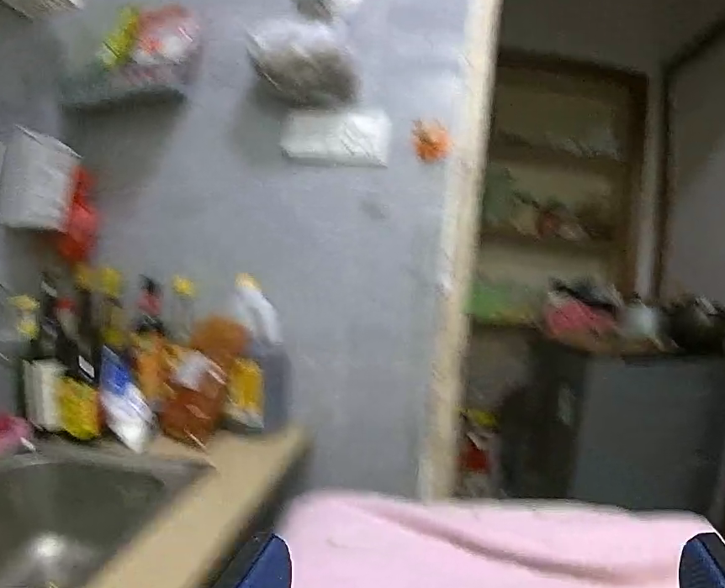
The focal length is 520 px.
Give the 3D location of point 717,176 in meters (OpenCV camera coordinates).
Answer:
(1.125, -0.449, 1.386)

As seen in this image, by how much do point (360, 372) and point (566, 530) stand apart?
48.4 cm

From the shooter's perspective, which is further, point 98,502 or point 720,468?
point 720,468

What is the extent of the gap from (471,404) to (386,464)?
4.260ft

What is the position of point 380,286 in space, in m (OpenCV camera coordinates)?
(0.030, -0.012, 0.868)

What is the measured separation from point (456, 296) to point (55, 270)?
0.754 meters

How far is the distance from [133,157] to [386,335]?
61.1cm

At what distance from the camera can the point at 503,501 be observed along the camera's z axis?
1.703m

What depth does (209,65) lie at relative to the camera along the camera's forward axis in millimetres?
907

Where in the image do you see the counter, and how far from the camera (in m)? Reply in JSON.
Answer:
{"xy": [242, 477], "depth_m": 0.629}

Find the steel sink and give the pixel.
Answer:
(32,511)

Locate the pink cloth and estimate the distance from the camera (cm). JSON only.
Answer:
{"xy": [478, 586], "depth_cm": 37.8}

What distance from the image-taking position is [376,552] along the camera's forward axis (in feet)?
1.421

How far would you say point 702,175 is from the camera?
1506 millimetres

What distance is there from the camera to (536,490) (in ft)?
4.773

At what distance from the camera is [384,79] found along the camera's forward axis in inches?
34.12

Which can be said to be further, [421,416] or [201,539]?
[421,416]

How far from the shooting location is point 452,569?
40.3 centimetres

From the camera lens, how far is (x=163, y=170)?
36.00 inches

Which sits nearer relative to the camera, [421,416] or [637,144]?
[421,416]
